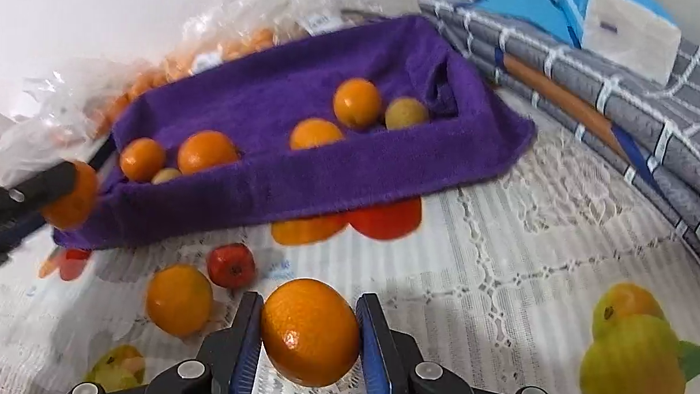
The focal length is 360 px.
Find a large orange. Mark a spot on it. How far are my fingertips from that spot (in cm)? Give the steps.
Where the fingertips would meet: at (313, 311), depth ≈ 12.9 cm
Large orange: at (311, 339), depth ≈ 10.1 cm
Ahead = object depth - fingertip depth = 10.1 - 12.9 = -2.8 cm
Right of the fingertips ≈ -0.1 cm
Down from the fingertips ≈ 0.1 cm
Distance = √(ahead² + right² + down²) = √((-2.8)² + (-0.1)² + 0.1²) = 2.8 cm
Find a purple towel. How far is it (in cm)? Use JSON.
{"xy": [256, 97], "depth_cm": 33.4}
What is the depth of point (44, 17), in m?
0.444
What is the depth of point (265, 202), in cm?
19.5
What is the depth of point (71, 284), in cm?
22.9
